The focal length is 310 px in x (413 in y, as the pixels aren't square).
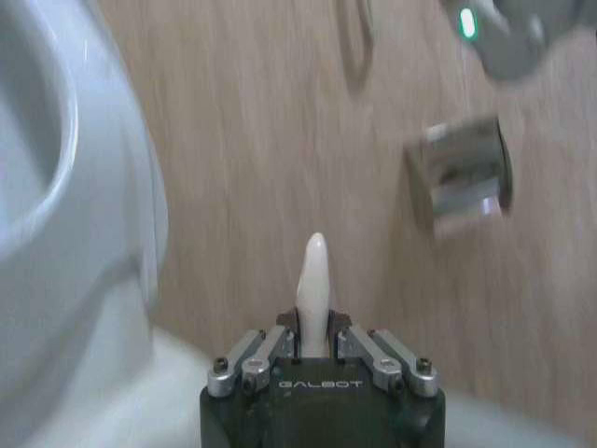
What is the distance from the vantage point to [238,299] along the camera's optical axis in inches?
25.59

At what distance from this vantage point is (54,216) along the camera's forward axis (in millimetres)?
207

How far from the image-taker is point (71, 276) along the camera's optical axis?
22.3cm

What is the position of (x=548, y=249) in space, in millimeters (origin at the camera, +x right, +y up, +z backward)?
(497, -34, -606)

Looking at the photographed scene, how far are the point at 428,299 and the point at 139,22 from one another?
72.8cm

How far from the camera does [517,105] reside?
577 mm

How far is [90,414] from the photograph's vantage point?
249 mm

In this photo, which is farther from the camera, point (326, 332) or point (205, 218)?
point (205, 218)

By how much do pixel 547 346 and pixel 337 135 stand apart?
548 mm

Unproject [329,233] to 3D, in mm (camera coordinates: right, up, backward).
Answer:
(57, -10, -629)

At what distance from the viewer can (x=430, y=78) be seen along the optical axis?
583 mm

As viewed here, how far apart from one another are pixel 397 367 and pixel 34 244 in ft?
0.728

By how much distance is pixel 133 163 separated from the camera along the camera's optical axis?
299 mm

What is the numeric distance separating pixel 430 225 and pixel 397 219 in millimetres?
77

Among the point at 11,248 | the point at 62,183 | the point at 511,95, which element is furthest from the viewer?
the point at 511,95

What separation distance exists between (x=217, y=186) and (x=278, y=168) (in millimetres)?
131

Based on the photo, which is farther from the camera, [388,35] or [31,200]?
[388,35]

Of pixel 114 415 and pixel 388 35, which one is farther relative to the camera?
pixel 388 35

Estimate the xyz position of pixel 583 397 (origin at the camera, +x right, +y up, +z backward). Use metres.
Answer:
(0.592, -0.268, -0.634)

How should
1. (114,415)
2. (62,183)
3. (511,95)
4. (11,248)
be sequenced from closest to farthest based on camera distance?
1. (11,248)
2. (62,183)
3. (114,415)
4. (511,95)

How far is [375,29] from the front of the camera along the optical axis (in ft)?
1.899

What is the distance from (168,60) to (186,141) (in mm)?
126

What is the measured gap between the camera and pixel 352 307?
639mm
